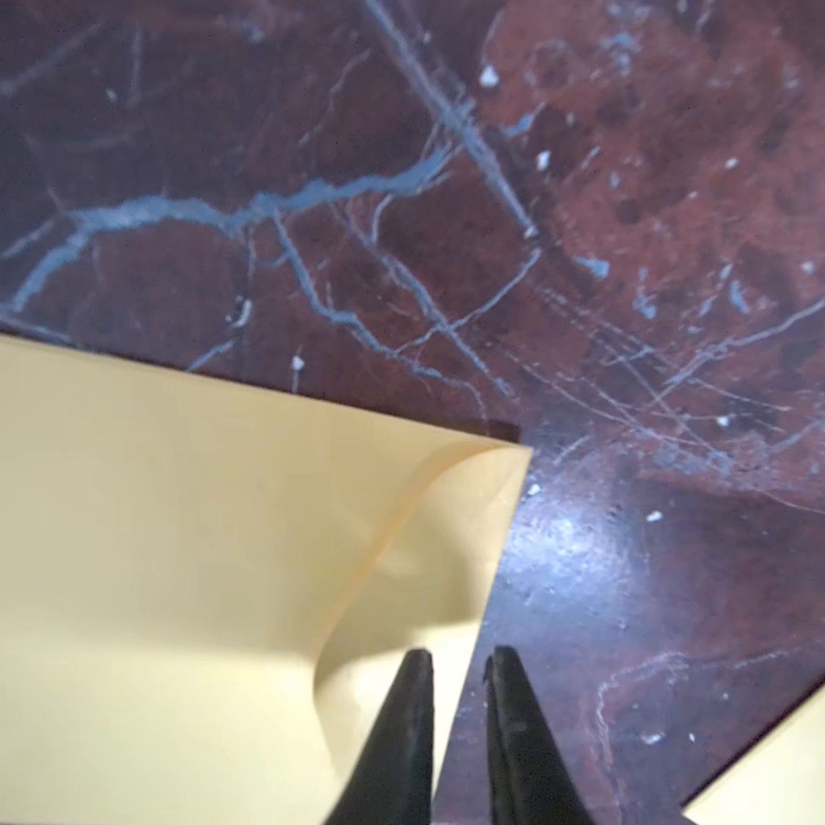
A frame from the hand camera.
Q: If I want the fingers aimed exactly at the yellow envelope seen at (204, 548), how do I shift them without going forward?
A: The alignment correction needed for the yellow envelope seen at (204, 548) in the gripper frame is 53 millimetres left and 21 millimetres up.
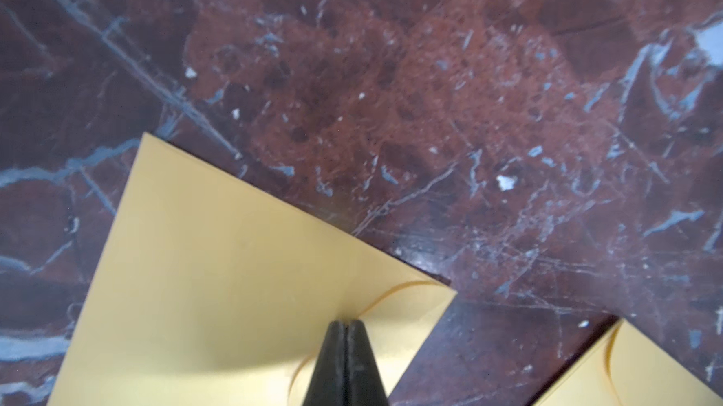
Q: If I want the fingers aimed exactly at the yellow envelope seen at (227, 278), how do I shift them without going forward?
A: The alignment correction needed for the yellow envelope seen at (227, 278) in the gripper frame is 39 millimetres left and 20 millimetres up.
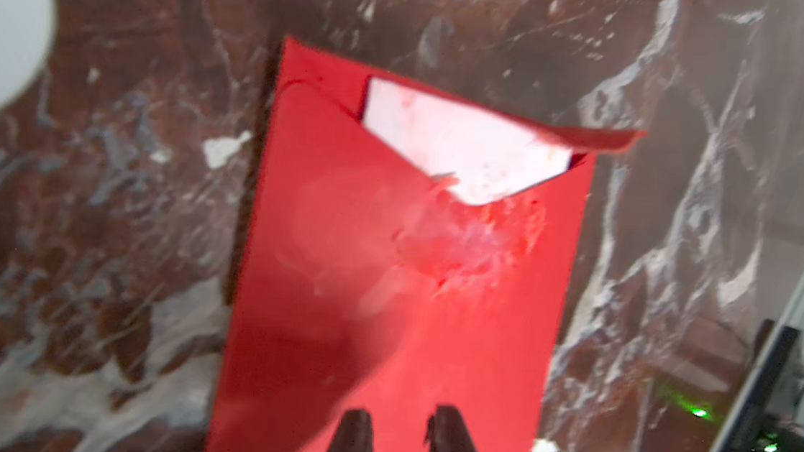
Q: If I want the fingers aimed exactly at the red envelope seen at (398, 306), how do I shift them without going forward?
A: The alignment correction needed for the red envelope seen at (398, 306) in the gripper frame is 1 millimetre left and 10 millimetres up.
